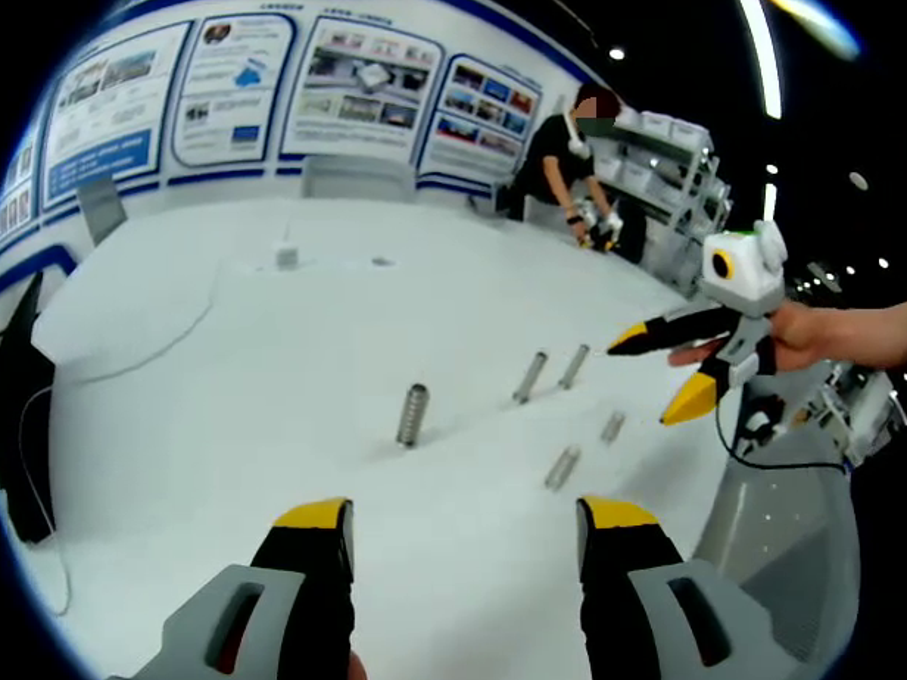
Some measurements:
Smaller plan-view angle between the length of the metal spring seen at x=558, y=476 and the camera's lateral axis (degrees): 51 degrees
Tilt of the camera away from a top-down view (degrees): 58 degrees
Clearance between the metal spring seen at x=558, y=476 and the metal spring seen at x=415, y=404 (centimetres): 10.8 cm
